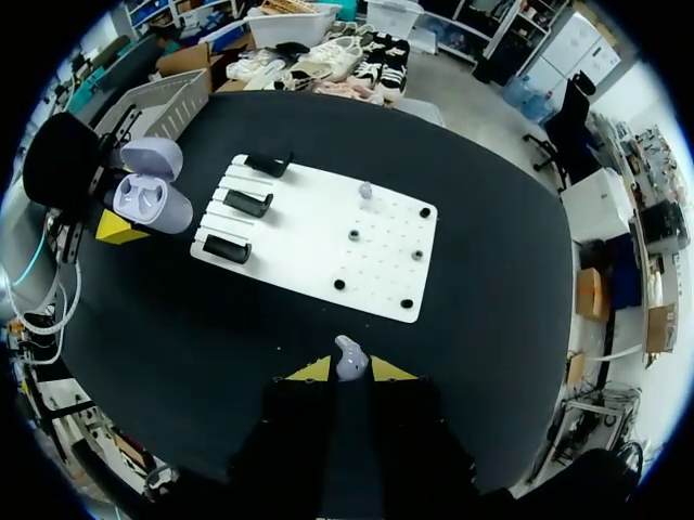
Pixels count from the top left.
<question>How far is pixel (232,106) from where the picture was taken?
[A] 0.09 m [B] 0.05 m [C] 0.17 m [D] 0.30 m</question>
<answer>D</answer>
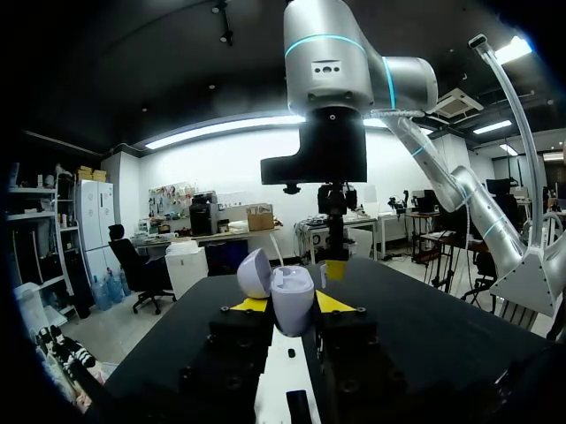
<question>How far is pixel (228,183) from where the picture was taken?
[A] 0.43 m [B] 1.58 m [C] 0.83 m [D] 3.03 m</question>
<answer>D</answer>
